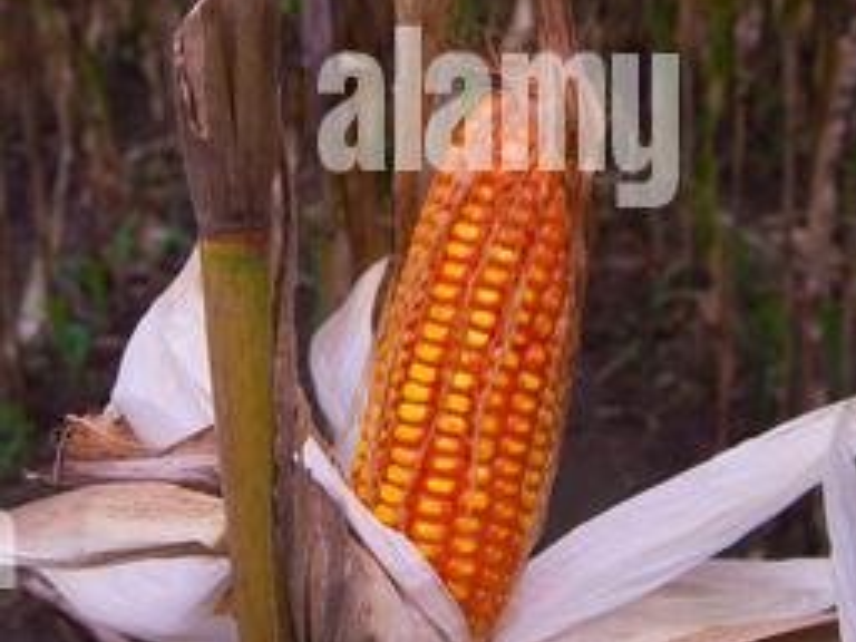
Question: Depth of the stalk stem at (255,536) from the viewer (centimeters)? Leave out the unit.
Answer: 63.3

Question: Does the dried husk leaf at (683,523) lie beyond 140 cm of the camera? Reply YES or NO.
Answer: NO

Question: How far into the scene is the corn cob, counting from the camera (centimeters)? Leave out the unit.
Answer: 69.8

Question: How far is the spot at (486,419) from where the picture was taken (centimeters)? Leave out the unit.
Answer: 69.7

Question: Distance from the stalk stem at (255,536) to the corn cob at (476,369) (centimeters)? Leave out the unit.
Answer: 9.5

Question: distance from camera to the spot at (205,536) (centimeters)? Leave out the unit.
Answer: 69.7

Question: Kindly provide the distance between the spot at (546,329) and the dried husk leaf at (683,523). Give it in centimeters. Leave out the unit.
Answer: 7.3

